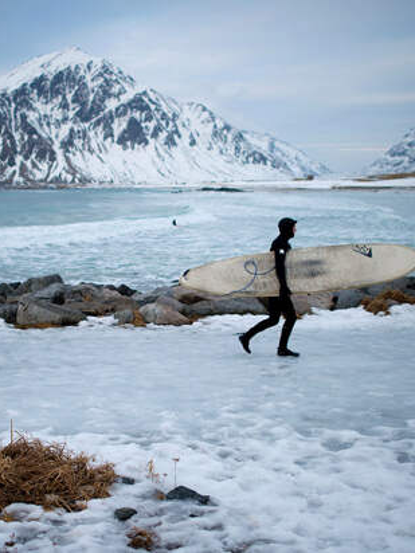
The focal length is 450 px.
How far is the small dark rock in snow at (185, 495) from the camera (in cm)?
349.0
